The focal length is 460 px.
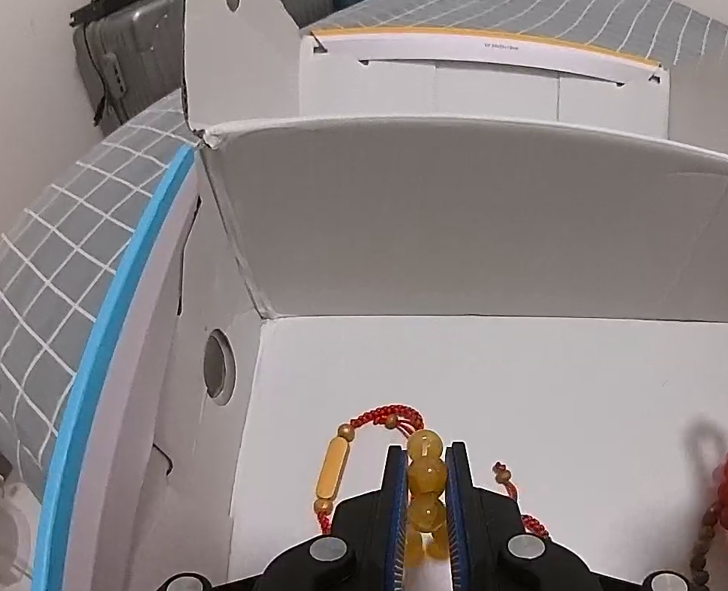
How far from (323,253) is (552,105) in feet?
0.902

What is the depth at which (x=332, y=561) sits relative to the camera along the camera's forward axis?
67 millimetres

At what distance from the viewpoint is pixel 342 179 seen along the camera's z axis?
0.614 feet

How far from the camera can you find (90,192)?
0.365 meters

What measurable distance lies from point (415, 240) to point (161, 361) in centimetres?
12.2

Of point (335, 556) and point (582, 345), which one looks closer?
point (335, 556)

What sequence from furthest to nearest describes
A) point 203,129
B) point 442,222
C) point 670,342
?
1. point 670,342
2. point 442,222
3. point 203,129

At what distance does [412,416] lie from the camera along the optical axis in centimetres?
21.3

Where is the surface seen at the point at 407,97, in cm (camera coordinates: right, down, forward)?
(3.2, -17.1, 37.0)

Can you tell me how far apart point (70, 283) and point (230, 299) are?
179mm

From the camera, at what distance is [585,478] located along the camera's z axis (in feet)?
0.604

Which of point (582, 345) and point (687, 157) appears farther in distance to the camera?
point (582, 345)

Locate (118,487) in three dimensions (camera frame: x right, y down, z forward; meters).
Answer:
(-0.070, 0.050, 0.108)

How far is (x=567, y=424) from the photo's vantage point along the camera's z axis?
203mm

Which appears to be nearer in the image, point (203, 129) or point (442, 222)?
point (203, 129)

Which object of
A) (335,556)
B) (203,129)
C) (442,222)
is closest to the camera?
(335,556)

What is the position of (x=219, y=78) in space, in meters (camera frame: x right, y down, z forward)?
(-0.070, -0.103, 0.193)

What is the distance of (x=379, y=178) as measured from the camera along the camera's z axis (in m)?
0.186

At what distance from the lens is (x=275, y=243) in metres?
0.216

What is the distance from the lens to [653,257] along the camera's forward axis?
7.97 inches

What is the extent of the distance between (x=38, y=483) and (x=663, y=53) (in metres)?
1.020

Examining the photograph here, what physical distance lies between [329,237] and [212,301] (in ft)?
0.198

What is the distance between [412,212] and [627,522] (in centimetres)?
17.3
